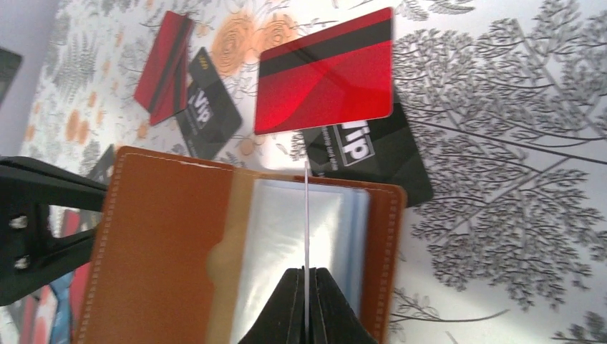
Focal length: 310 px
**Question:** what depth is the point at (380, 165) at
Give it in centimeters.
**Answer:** 14 cm

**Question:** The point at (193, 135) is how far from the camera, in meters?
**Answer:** 0.22 m

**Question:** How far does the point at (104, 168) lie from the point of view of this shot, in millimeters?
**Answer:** 306 mm

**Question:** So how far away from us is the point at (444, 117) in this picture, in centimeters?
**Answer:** 12 cm

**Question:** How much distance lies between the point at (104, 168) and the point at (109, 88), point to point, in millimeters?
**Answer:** 89 mm

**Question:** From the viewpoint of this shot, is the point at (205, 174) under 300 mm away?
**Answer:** yes

